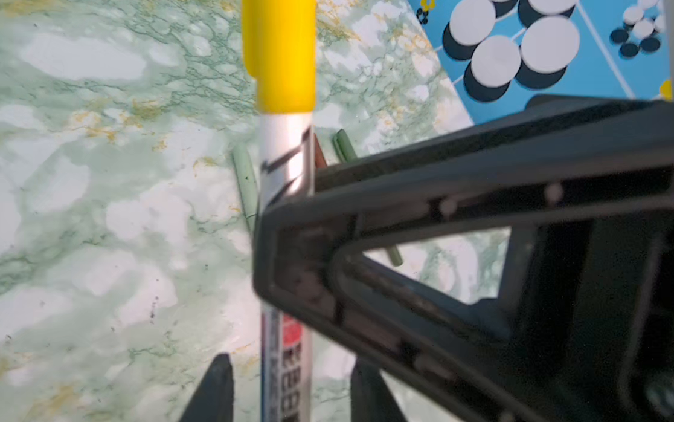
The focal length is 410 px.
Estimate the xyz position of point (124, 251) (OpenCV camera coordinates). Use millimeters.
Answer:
(-134, 23, 246)

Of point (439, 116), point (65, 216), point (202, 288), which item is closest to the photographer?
point (65, 216)

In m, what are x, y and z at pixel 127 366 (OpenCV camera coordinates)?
(-0.119, 0.081, 0.230)

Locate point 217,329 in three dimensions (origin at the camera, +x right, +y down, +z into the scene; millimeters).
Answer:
(-80, 71, 273)

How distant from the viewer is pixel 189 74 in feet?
1.06

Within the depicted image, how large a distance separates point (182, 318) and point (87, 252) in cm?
7.0

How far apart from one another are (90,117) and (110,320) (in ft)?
0.42

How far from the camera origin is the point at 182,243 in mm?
274

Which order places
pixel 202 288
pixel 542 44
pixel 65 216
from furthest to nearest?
pixel 542 44
pixel 202 288
pixel 65 216

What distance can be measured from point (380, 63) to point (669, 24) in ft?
1.59

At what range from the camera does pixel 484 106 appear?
0.69m

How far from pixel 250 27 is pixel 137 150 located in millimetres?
243

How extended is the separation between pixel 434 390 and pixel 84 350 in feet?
0.71

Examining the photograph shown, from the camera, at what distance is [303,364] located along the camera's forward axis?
0.273 ft

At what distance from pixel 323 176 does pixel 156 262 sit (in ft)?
0.71

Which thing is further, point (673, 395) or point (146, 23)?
point (146, 23)

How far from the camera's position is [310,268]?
0.07 m

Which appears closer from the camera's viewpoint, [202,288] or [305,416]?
[305,416]

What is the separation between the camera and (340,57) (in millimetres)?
486

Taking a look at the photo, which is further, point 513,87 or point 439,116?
point 513,87

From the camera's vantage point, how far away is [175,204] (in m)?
0.28

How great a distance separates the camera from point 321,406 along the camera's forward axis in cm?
30.8

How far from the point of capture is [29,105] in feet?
0.76
